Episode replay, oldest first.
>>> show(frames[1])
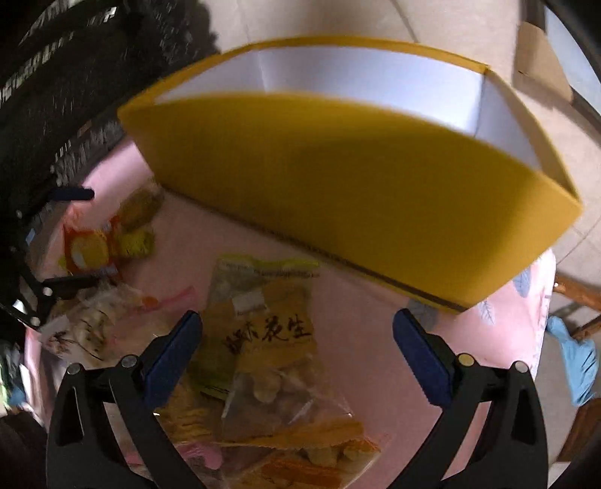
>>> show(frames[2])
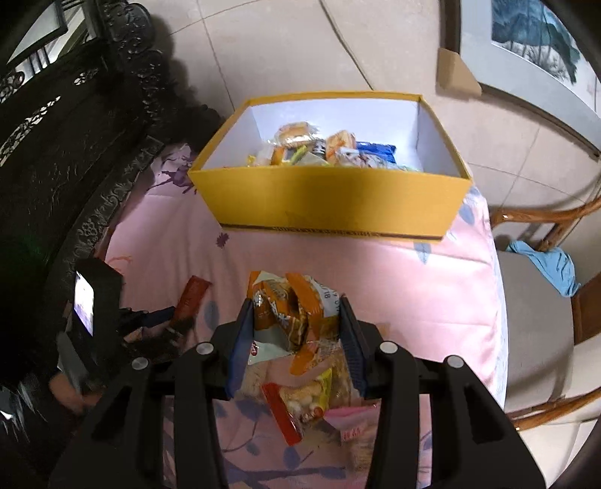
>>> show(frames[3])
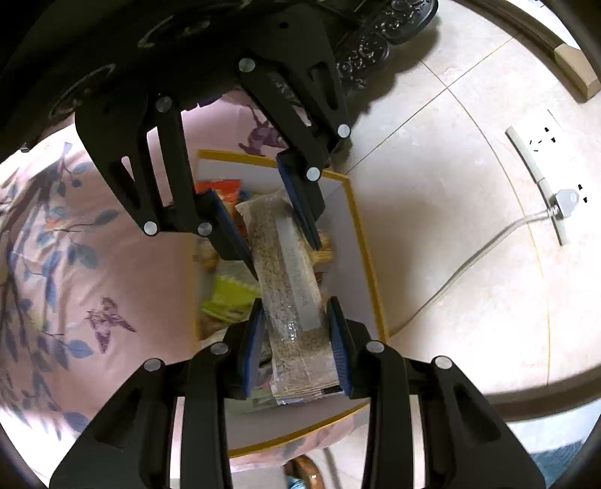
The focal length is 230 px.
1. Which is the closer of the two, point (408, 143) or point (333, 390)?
Point (333, 390).
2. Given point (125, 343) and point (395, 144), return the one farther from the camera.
Point (395, 144).
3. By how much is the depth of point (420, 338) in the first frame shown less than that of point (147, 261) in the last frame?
19.2 centimetres.
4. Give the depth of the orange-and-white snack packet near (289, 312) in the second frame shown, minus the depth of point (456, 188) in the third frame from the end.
4.4 centimetres.
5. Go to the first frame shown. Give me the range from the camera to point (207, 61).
20.3 centimetres.
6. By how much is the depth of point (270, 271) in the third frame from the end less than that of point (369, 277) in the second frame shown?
10.8 centimetres.
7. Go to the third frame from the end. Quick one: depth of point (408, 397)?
10.9 centimetres.
